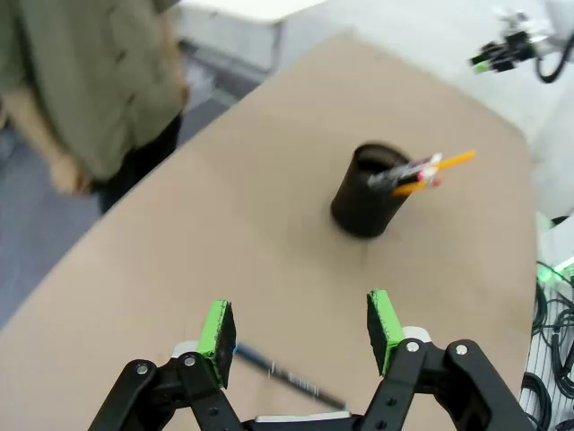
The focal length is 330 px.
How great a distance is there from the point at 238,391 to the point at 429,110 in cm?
63.0

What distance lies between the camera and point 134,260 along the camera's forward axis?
33.8 cm

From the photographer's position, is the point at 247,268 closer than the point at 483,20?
Yes

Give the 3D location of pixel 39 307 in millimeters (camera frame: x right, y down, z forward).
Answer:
(-278, 99, 281)

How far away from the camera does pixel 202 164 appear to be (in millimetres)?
432

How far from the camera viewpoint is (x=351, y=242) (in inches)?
15.70

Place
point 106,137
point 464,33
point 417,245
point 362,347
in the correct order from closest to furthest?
point 362,347
point 417,245
point 106,137
point 464,33

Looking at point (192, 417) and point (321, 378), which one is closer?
point (192, 417)

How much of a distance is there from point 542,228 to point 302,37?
171.5 cm

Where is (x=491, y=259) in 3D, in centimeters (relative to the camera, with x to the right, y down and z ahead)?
(31.2, 6.1, 42.2)

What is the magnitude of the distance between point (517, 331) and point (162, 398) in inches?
18.51

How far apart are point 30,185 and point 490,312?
6.384 ft

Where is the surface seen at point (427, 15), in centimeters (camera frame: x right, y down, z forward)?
(72.2, -103.9, 131.9)

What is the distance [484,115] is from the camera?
0.68 metres

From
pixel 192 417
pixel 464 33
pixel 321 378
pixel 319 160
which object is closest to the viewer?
pixel 192 417

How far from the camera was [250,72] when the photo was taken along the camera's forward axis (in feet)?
7.16

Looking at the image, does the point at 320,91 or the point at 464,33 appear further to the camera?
the point at 464,33

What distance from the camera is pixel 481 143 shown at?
596 mm

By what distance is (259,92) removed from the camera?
0.55m

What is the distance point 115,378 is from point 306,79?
588mm

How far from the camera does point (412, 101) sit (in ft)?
2.06

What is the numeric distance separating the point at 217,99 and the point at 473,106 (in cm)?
161.6

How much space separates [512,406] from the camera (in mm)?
62
